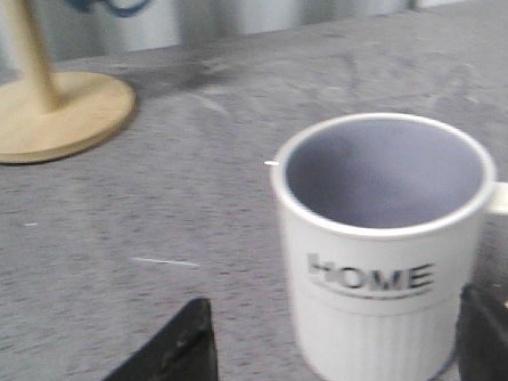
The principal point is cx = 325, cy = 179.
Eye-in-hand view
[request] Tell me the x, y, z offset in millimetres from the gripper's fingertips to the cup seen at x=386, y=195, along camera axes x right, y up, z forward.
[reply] (26, 24, 148)
